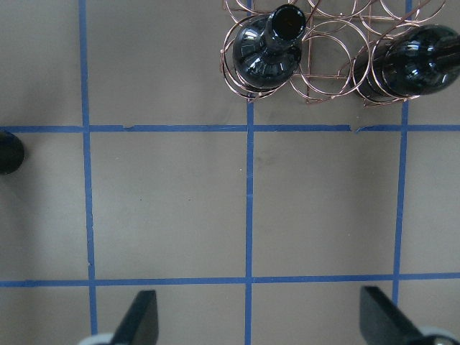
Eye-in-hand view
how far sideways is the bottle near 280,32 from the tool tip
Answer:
right by 2.4 cm
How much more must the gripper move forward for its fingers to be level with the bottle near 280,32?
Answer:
9.8 cm
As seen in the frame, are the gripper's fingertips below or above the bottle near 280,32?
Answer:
below
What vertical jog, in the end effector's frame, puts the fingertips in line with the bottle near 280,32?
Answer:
up by 15.3 cm
